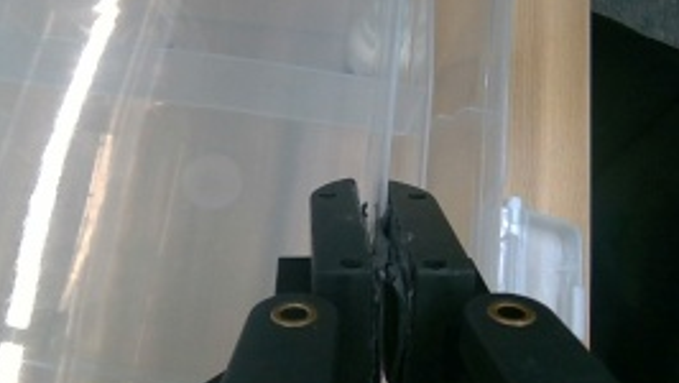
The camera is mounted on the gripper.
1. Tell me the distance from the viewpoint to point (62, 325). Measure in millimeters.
about 234 millimeters
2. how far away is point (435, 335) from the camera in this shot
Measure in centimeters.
about 8.6 centimeters
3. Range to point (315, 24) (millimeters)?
about 282 millimeters
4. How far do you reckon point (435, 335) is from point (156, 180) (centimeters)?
about 20.2 centimeters
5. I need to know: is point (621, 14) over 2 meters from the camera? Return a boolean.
false
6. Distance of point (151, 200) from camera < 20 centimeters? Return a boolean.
false
